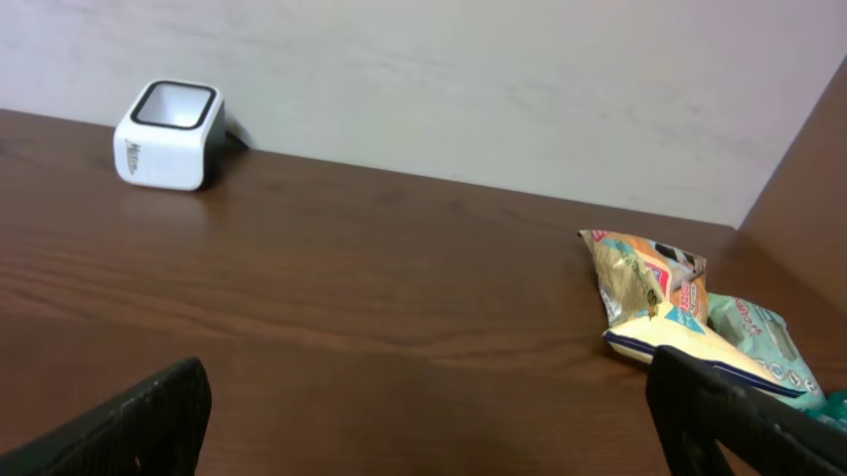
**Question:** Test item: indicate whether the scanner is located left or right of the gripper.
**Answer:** Left for the scanner.

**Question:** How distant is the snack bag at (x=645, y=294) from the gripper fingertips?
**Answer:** That's about 33.2 centimeters.

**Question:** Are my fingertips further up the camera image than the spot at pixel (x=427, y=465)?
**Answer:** Yes.

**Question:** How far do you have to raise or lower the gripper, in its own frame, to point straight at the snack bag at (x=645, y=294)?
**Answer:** The gripper should go 12.5 centimeters down.

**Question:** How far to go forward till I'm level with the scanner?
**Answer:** It's 36.0 centimeters.

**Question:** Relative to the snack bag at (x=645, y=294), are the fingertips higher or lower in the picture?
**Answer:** The fingertips are lower in the picture.

